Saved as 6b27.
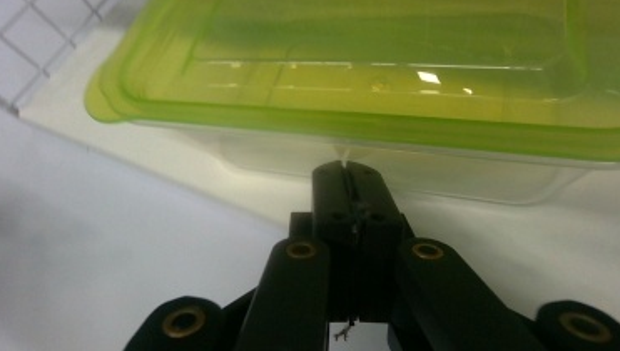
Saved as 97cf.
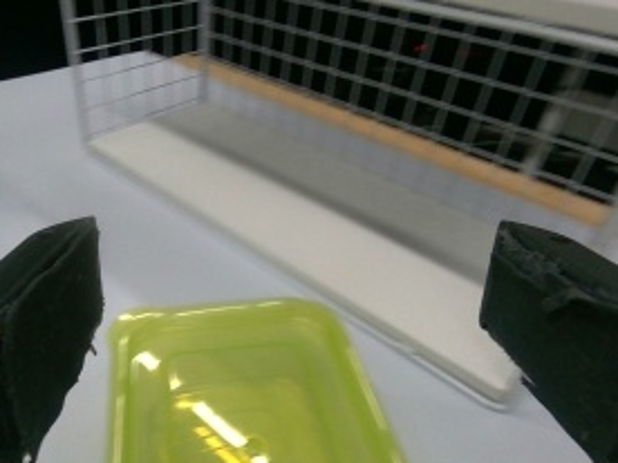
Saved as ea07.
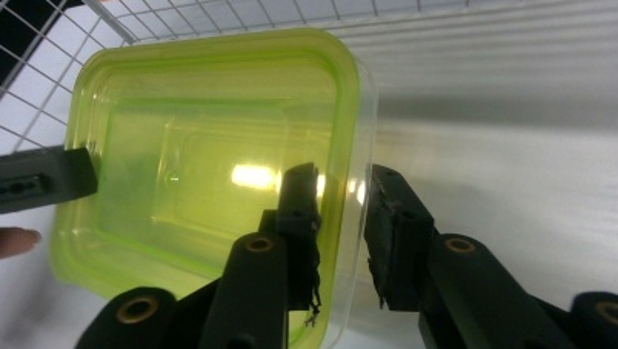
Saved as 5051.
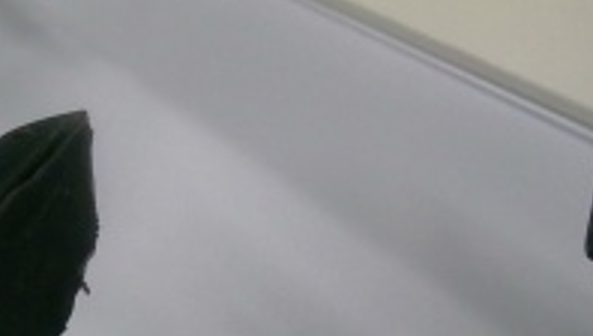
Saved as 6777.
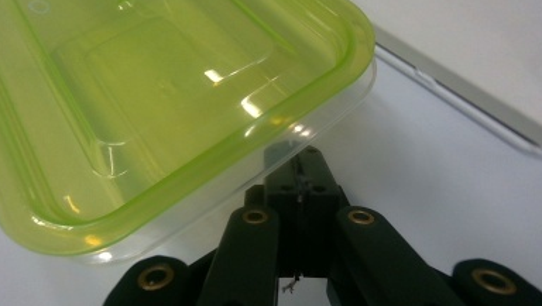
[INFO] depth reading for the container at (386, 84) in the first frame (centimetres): 16.4
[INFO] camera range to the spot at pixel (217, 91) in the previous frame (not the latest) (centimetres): 28.9
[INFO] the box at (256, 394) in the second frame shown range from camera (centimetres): 25.8
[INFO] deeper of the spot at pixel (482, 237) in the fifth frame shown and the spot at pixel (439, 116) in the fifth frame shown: spot at pixel (439, 116) in the fifth frame shown
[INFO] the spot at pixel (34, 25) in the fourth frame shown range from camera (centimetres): 34.1
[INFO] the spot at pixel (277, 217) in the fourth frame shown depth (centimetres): 24.2
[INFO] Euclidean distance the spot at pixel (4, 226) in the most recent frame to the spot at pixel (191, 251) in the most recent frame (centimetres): 6.8
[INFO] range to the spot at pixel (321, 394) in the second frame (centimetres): 26.5
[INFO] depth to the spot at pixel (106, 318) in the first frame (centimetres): 14.3
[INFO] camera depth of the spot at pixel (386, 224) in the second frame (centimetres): 38.9
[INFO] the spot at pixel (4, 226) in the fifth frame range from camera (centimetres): 10.3
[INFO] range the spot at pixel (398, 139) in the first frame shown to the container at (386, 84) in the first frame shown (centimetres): 9.1
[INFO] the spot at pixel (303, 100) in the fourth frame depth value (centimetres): 27.8
